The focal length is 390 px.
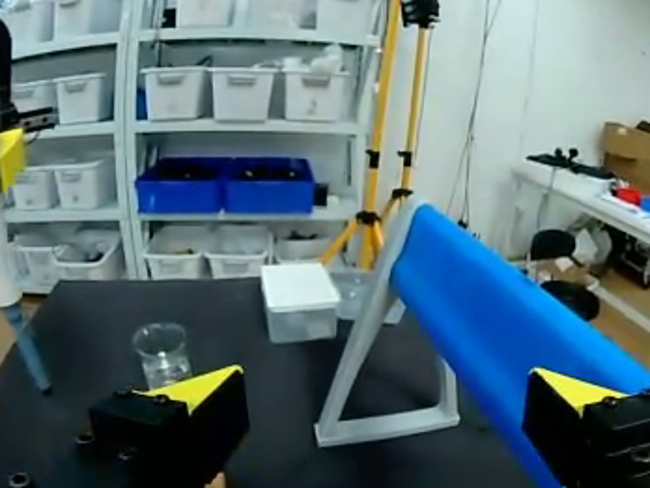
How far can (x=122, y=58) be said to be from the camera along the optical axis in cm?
148.0

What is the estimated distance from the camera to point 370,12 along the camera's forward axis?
5.150 ft

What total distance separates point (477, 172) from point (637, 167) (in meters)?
1.367

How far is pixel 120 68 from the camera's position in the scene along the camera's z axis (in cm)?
149.5

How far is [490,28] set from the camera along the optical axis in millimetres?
2161

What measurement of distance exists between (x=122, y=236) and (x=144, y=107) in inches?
27.59

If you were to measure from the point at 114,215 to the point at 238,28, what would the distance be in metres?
1.043

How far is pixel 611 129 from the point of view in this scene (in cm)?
232.8

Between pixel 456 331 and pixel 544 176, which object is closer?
pixel 456 331

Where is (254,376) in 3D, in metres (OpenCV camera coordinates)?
(-0.095, 0.172, 0.492)

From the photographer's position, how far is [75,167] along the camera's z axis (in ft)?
5.314

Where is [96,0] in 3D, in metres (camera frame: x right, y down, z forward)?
(-1.141, -1.106, 1.369)

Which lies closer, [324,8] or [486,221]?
[324,8]

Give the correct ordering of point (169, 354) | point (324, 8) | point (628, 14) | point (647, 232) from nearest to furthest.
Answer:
point (169, 354)
point (647, 232)
point (324, 8)
point (628, 14)

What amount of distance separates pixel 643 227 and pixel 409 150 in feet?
3.995

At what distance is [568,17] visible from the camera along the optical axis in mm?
2170

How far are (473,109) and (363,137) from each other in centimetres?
78.5

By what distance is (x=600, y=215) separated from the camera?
1550 millimetres

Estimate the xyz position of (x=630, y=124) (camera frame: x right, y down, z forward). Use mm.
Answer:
(2625, -1060, 2565)

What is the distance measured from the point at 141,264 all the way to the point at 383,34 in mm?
1601

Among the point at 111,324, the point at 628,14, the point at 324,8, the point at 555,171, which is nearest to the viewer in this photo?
the point at 111,324

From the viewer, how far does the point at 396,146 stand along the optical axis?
2348 mm
